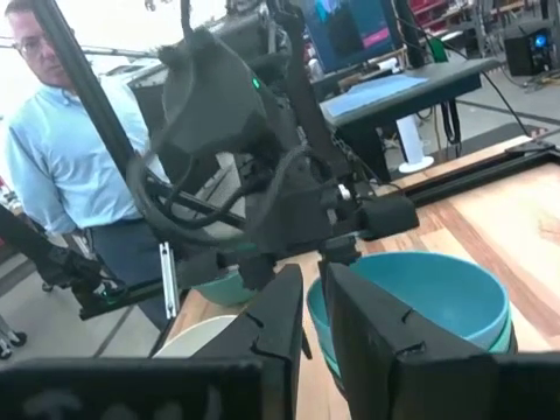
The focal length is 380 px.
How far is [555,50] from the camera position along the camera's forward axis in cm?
401.2

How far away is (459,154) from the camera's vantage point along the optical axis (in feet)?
4.701

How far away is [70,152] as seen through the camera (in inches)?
46.20

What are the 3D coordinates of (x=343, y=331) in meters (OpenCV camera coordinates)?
(0.015, 0.029, 0.090)

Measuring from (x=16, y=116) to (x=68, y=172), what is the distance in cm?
22.2

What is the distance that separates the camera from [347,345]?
87 millimetres

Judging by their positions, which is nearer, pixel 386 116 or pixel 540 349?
pixel 540 349

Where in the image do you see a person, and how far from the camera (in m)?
[67,153], 1.173 m

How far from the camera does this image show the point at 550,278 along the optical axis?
17.02 inches

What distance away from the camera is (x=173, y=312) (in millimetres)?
702

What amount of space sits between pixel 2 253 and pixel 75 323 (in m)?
1.438

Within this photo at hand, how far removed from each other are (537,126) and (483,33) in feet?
8.377

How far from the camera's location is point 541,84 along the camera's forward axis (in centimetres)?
390.6

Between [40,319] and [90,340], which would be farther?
[40,319]

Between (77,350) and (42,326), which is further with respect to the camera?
(42,326)

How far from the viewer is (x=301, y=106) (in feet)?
1.990

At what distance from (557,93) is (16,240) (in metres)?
4.307

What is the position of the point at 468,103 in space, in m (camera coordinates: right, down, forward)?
(2.117, -1.201, 4.259)
